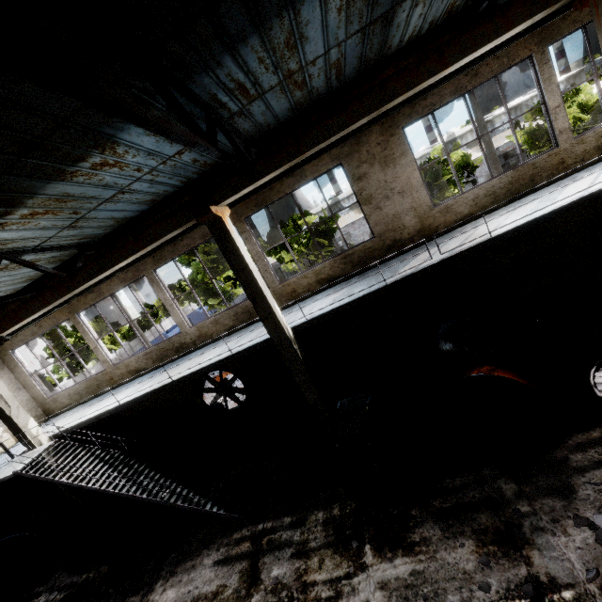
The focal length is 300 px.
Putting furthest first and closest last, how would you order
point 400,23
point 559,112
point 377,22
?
point 559,112
point 400,23
point 377,22

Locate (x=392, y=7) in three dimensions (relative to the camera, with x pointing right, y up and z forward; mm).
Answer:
(1951, 6252, 6402)

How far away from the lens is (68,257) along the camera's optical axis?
11422mm

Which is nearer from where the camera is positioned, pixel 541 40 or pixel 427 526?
pixel 427 526

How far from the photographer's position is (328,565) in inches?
249

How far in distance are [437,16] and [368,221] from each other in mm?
5396

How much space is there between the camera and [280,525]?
7.78 m

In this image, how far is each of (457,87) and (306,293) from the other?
24.9 feet

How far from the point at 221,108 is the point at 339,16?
9.73 ft

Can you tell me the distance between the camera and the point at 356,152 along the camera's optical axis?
9.40m

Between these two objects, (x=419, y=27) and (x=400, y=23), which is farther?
(x=419, y=27)

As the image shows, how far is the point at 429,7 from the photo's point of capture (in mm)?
7199

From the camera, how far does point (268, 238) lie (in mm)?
25375

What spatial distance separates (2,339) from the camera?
727 cm

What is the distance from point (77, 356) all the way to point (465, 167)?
1056 inches

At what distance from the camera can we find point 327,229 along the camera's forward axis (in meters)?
24.3

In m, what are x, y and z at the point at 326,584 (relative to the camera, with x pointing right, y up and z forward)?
(0.52, -5.67, 6.02)

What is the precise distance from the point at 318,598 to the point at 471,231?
9.42 metres

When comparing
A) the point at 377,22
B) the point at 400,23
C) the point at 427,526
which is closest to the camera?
the point at 427,526

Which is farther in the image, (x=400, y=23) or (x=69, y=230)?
(x=69, y=230)

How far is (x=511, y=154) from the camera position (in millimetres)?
37781

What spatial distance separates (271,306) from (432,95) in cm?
768

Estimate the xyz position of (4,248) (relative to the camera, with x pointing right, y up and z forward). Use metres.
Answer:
(-7.98, 1.40, 8.09)
